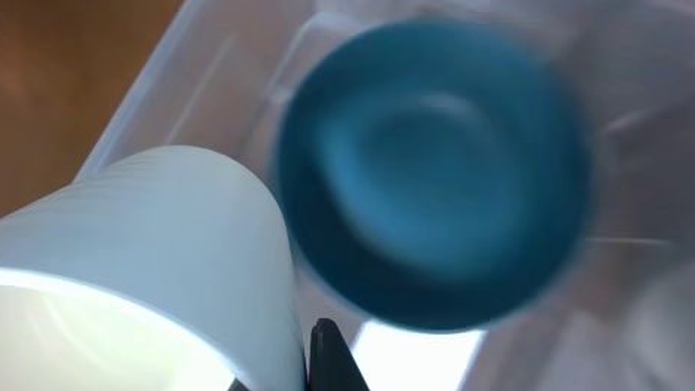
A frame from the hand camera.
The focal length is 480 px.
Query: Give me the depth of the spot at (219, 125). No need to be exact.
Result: 31 cm
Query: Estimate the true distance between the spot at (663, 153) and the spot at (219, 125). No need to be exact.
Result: 31 cm
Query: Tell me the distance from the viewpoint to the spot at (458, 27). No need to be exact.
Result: 27 cm
